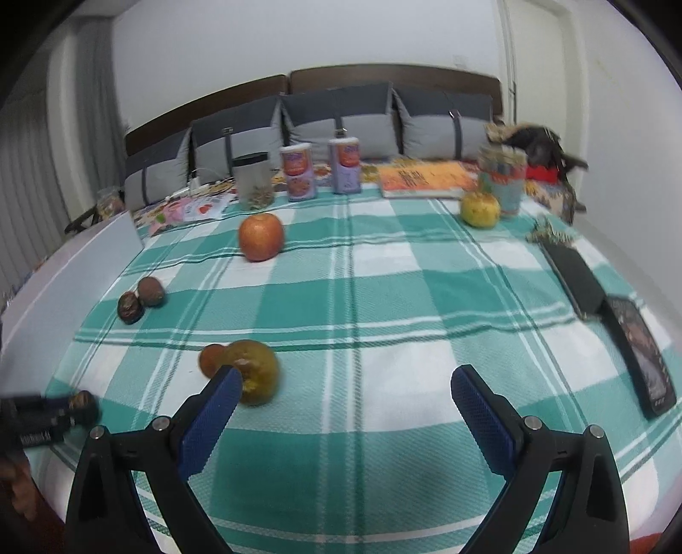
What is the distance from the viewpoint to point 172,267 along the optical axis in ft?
1.207

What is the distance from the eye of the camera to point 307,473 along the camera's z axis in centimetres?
13.6

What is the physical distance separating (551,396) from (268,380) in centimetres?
21.6

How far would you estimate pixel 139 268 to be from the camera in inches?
15.33

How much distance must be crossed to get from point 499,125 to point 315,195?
137.4 centimetres

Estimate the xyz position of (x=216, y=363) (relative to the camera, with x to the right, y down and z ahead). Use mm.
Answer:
(-99, 54, 180)

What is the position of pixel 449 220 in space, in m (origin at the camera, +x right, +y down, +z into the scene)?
(0.169, -0.117, 0.390)

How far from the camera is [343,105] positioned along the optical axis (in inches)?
41.77

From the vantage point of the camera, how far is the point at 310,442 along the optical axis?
0.153 m

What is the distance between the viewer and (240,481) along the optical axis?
0.425 feet

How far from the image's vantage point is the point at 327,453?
5.77 inches

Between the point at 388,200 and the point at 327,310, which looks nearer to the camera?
the point at 327,310

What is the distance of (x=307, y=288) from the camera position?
0.286 m

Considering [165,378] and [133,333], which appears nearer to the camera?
[165,378]

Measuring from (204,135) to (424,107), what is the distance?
3.912ft

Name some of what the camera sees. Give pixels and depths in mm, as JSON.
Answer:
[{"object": "book", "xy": [426, 177], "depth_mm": 509}, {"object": "yellow fruit", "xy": [479, 209], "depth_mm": 343}, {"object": "tin", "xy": [503, 179], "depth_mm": 349}, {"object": "green-brown fruit", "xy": [255, 376], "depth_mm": 162}, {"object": "red apple", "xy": [261, 237], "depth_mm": 321}, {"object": "jar", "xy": [254, 181], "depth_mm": 499}]

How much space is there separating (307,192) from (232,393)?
0.484 m

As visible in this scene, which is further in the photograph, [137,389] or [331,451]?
[137,389]
